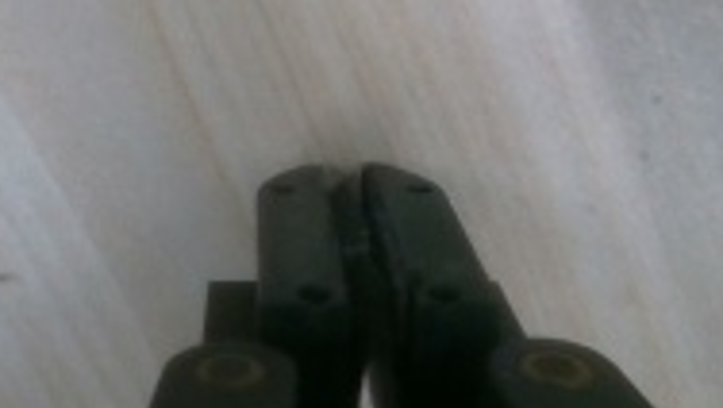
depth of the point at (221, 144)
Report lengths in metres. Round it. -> ~0.10 m
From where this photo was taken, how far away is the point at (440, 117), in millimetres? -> ~105 mm
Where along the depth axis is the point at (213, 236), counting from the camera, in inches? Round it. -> ~4 in
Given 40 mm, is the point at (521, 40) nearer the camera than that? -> no
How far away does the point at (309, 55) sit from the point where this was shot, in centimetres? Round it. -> ~10 cm
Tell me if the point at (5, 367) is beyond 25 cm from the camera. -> no
